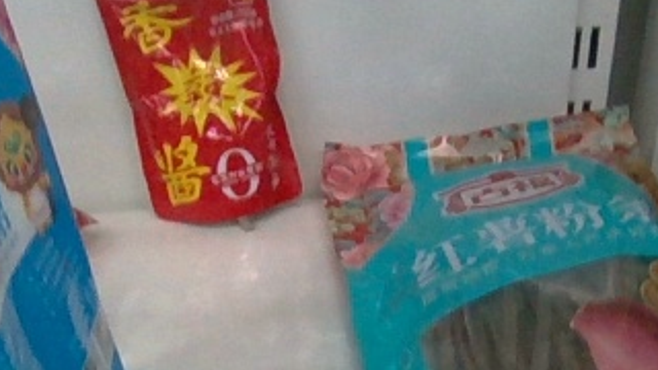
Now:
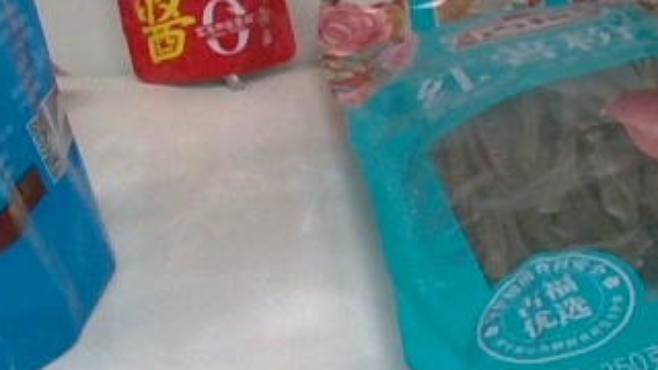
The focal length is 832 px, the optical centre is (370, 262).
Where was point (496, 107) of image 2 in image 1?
[481, 299]
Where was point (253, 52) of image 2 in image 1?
[263, 195]
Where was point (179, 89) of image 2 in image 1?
[196, 228]
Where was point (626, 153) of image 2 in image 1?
[590, 369]
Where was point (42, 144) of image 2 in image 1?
out of view
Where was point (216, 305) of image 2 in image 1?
out of view
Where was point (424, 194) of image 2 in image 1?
out of view
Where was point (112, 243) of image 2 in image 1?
out of view
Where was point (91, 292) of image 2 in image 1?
out of view
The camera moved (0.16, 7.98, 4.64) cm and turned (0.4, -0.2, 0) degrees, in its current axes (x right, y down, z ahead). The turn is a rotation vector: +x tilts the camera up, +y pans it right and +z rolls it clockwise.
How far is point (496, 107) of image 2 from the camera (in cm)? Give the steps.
In image 1: (481, 299)
Lens distortion: small
Corrected for the turn = (481, 299) rotated by (-0.4, 0.2, 0) degrees = (484, 305)
Parallax in y = 305 - 107 = 198 px
Pixels from centre = 305 - 262 = 43 px
Depth = (focal length * move down - pixels from centre * move ahead) / parallax = (832 * 7.98 - 43 * 4.64) / 198 = (6639.36 - 199.52) / 198 = 6439.84 / 198 = 32.5 cm
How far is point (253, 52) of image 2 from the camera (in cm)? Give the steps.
In image 1: (263, 195)
Lens distortion: small
Corrected for the turn = (263, 195) rotated by (-0.4, 0.2, 0) degrees = (266, 201)
Parallax in y = 201 - 52 = 149 px
Pixels from centre = 201 - 262 = -61 px
Depth = (focal length * move down - pixels from centre * move ahead) / parallax = (832 * 7.98 - (-61) * 4.64) / 149 = (6639.36 - (-283.04)) / 149 = 6922.4 / 149 = 46.5 cm
